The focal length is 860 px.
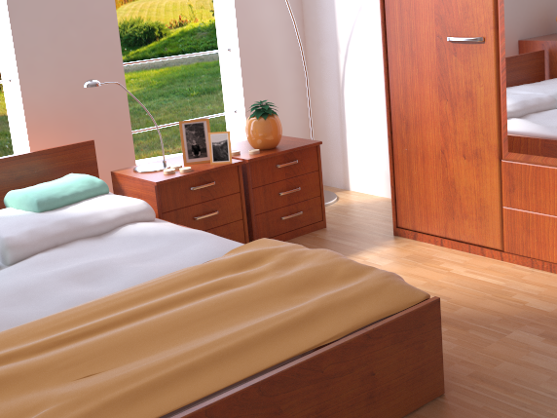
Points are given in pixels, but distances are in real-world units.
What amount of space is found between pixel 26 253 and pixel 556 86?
1989 mm

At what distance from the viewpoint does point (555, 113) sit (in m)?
3.13

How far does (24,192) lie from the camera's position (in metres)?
3.41

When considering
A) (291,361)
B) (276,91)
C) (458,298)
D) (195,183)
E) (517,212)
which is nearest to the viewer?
(291,361)

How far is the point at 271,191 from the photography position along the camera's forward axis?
3940 millimetres

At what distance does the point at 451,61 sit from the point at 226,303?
1597 millimetres

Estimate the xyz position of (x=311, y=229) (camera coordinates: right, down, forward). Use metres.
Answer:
(0.16, 0.10, 4.13)

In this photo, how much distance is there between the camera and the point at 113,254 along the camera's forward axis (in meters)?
3.07

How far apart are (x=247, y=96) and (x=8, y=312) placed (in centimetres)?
232

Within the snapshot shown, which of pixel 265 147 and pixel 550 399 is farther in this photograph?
pixel 265 147

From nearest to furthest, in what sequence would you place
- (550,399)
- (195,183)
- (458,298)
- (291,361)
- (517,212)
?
(291,361) → (550,399) → (458,298) → (517,212) → (195,183)

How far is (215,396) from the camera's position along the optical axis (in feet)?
6.58

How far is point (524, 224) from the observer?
338cm

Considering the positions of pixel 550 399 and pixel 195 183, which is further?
pixel 195 183

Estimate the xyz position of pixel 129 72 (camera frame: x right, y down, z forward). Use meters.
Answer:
(-1.06, -0.97, 6.22)

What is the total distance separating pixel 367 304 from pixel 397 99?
1594 millimetres

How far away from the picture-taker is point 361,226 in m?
4.15

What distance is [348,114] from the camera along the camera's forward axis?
4.70m

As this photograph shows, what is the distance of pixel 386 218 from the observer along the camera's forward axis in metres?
4.24

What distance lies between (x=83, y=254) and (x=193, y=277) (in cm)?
64

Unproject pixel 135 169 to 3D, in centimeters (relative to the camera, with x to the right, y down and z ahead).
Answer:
(-61, -17, 379)

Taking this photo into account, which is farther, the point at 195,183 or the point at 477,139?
the point at 195,183

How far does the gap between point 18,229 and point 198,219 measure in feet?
2.60
